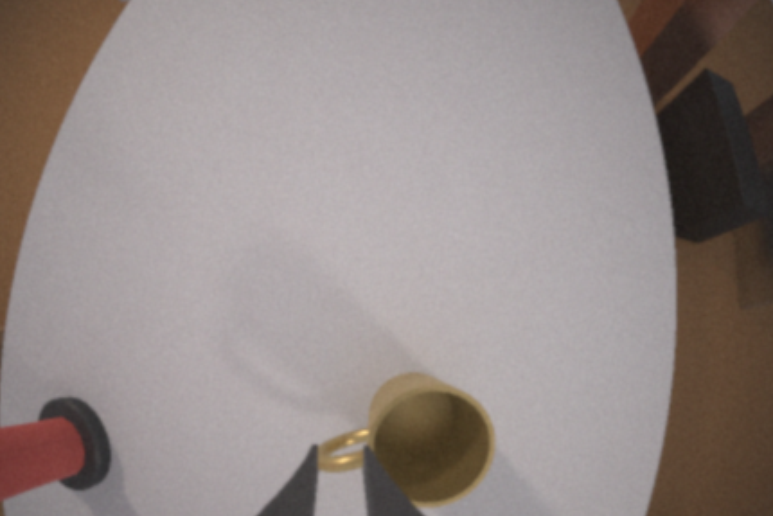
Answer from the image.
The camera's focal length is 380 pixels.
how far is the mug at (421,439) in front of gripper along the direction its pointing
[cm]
Something like 12.8 centimetres.
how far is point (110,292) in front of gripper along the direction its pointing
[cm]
Something like 17.5 centimetres.
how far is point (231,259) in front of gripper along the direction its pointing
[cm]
Something like 17.1 centimetres.
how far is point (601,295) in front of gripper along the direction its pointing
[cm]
Something like 14.0 centimetres.
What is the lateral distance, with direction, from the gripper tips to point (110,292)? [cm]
Close to 21.0 centimetres to the left.
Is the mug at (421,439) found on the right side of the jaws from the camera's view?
Yes
